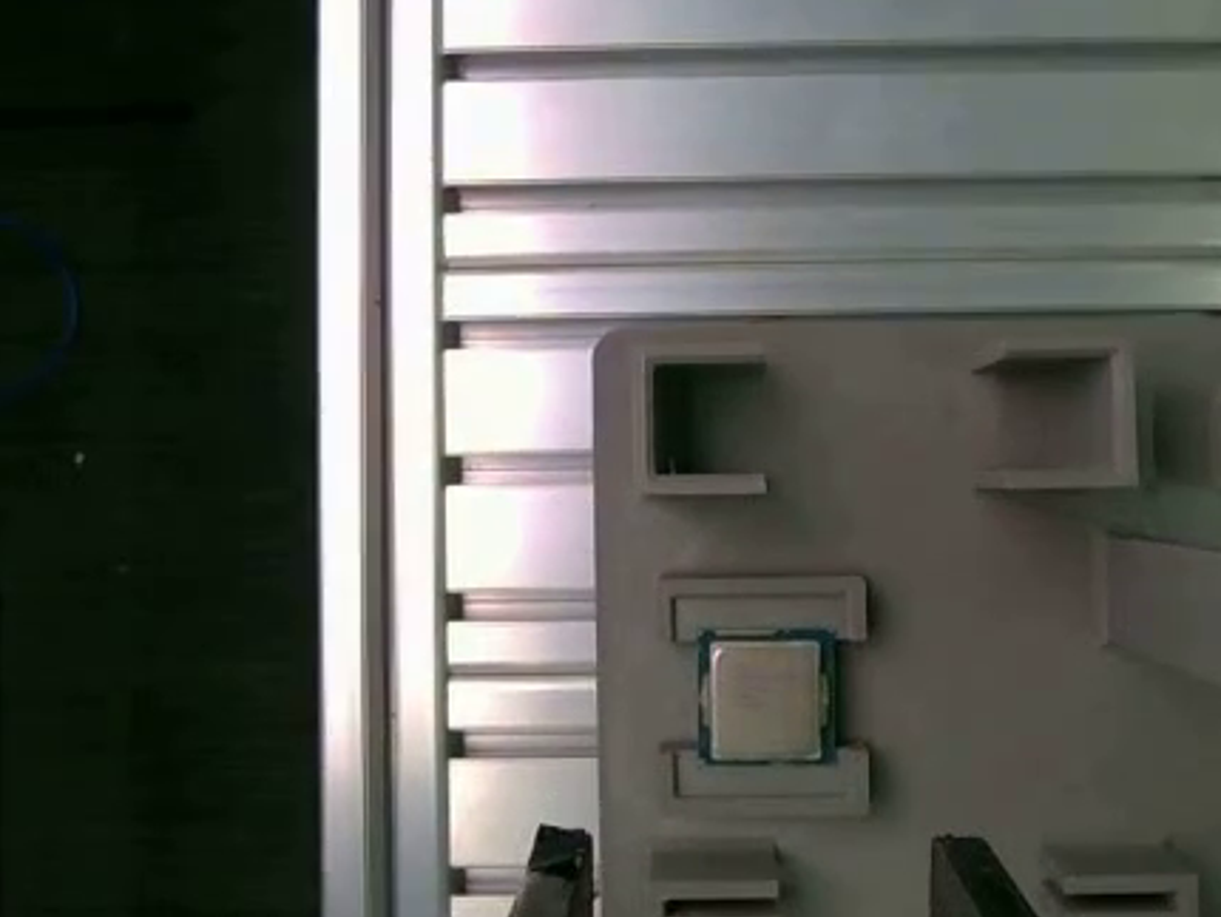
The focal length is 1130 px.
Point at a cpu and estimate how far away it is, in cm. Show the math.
Pixel: (762, 699)
Endpoints: (702, 698), (836, 698)
Apparent size = 836 − 702 = 134 px
True size ≈ 3.7 cm
Distance = focal length × true size / apparent size = 1130 × 3.7 / 134 = 31.2 cm
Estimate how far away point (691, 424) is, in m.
0.323
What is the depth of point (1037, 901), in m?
0.316
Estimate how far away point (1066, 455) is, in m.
0.311
